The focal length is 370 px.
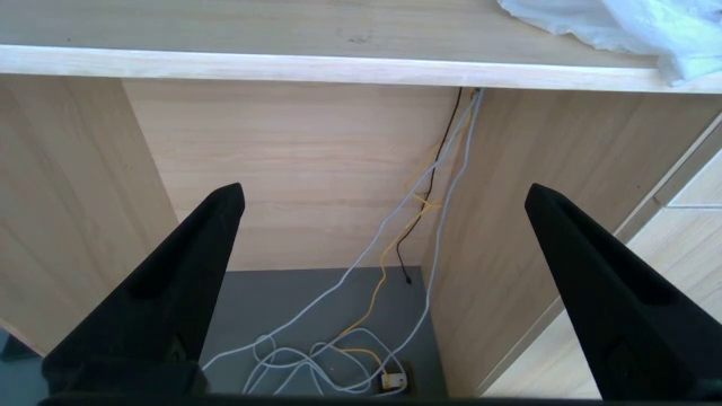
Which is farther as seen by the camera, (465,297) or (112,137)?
(465,297)

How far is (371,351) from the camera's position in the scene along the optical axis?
116.7 centimetres

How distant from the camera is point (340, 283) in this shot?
4.255 ft

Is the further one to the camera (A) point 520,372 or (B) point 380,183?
(B) point 380,183

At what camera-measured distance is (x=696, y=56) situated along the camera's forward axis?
0.278 metres

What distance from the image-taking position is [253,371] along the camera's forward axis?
1115 millimetres

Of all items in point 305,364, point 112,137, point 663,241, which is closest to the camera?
point 663,241

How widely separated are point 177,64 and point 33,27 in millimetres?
105

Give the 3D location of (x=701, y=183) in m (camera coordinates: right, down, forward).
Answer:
(0.373, -0.034, 0.413)

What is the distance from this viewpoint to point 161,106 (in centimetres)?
84.4

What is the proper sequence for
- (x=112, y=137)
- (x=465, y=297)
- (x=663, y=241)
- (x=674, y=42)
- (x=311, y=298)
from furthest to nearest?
1. (x=311, y=298)
2. (x=465, y=297)
3. (x=112, y=137)
4. (x=663, y=241)
5. (x=674, y=42)

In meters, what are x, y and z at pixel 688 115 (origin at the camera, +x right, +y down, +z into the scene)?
(0.354, -0.107, 0.406)

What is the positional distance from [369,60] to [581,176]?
0.434 meters

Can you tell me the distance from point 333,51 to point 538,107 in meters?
0.508

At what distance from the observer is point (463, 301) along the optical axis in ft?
3.283

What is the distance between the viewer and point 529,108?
687 mm

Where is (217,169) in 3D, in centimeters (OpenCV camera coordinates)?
(-38.4, -11.5, 98.4)

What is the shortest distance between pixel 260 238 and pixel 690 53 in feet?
3.607

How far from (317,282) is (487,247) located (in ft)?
2.116

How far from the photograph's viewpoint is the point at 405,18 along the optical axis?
336mm

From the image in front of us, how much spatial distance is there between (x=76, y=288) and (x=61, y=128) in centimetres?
28.5

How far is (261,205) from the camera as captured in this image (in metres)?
1.092

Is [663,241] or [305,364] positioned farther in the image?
[305,364]
